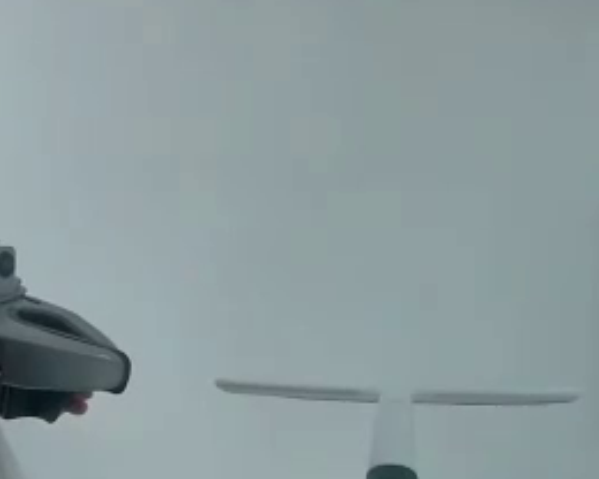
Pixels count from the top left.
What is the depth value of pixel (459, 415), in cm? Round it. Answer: 68 centimetres
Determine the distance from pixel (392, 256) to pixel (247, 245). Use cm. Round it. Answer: 31 centimetres
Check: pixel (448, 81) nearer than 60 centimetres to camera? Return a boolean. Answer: false
